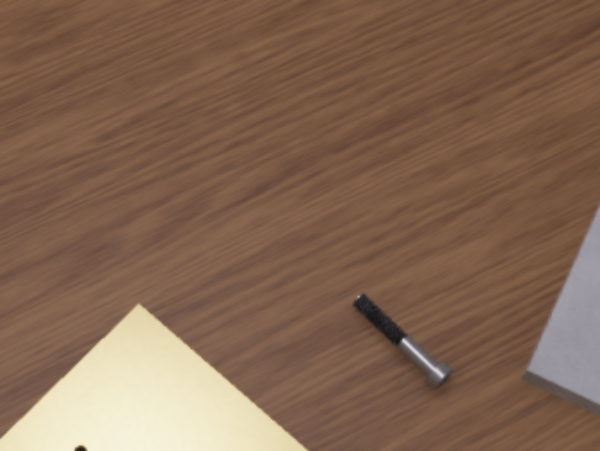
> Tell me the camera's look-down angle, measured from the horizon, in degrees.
64
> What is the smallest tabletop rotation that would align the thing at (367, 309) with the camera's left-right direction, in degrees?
46
